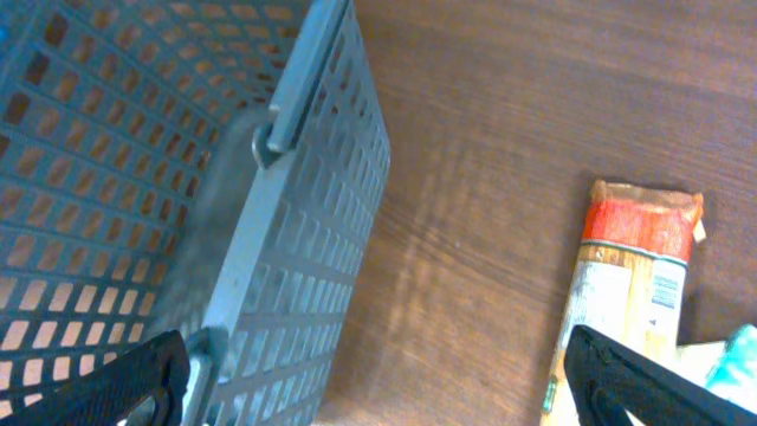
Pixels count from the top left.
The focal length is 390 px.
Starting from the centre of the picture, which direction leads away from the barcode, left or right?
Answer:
Left
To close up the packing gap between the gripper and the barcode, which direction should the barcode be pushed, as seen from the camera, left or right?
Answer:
Left
